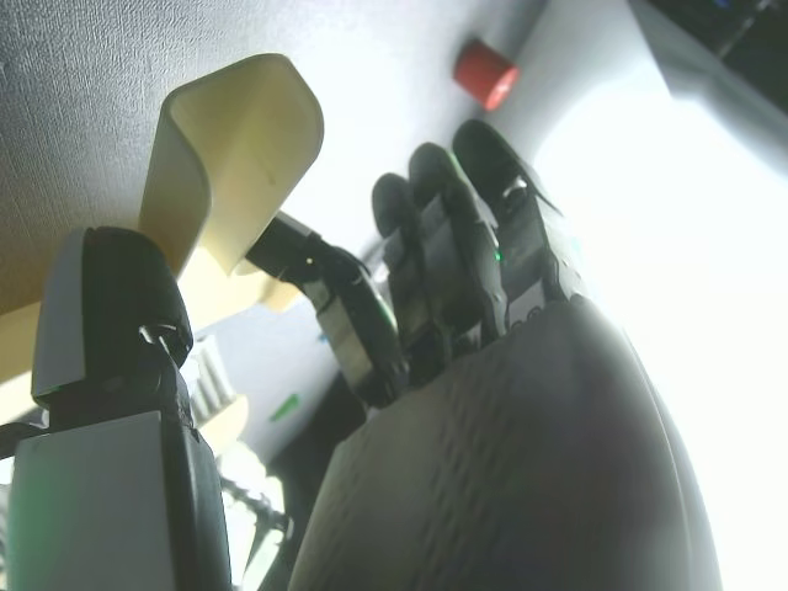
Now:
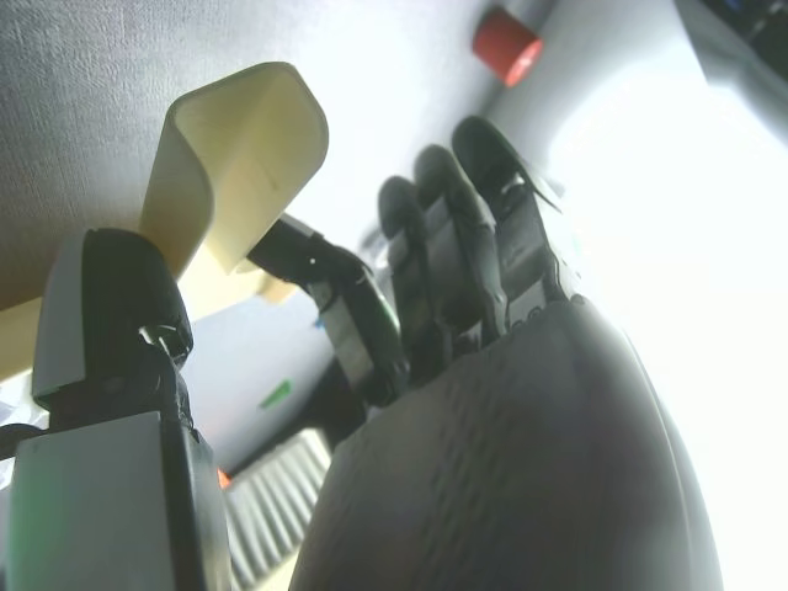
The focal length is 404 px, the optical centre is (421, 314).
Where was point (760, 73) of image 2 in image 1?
[727, 84]
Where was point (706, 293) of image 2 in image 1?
[690, 293]
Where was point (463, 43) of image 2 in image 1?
[446, 73]
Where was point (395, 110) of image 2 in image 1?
[385, 137]
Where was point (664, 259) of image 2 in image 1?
[648, 262]
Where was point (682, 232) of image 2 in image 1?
[663, 236]
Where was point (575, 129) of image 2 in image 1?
[556, 145]
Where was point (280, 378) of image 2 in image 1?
[288, 392]
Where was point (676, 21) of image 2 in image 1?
[641, 43]
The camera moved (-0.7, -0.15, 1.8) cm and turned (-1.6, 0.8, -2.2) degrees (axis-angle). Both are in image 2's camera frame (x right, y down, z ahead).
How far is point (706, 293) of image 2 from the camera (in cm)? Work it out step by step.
In image 1: (690, 293)
Lens distortion: small
Corrected for the turn = (690, 293) rotated by (1.6, -0.8, 2.2) degrees = (683, 292)
Shift in x = 683 - 706 = -23 px
Pixels from centre = 683 - 421 = 262 px
Depth = (focal length · move right - pixels from centre · move ahead) / shift = (404 · (-0.7) - 262 · 1.8) / (-23) = (-282.8 - 471.6) / (-23) = -754.4 / (-23) = 32.8 cm
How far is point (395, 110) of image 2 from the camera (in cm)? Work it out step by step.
In image 1: (385, 137)
Lens distortion: small
Corrected for the turn = (385, 137) rotated by (1.6, -0.8, 2.2) degrees = (386, 122)
Shift in y = 122 - 110 = 12 px
Pixels from centre = 122 - 314 = -192 px
Depth = (focal length · move down - pixels from centre · move ahead) / shift = (404 · (-0.15) - (-192) · 1.8) / 12 = (-60.6 - (-345.6)) / 12 = 285 / 12 = 23.8 cm
